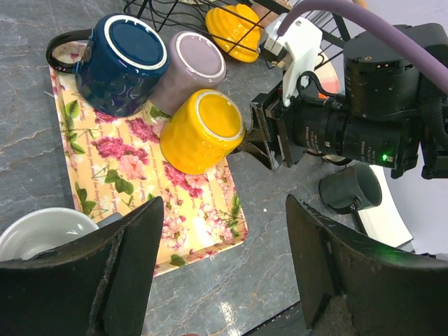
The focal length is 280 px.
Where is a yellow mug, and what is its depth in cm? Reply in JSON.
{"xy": [201, 130], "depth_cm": 30.5}
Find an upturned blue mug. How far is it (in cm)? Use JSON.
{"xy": [118, 63], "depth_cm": 27.4}
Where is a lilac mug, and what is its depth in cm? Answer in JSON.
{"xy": [189, 70], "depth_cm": 32.8}
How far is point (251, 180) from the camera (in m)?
0.457
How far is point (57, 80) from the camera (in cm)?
31.0
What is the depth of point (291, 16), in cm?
20.3
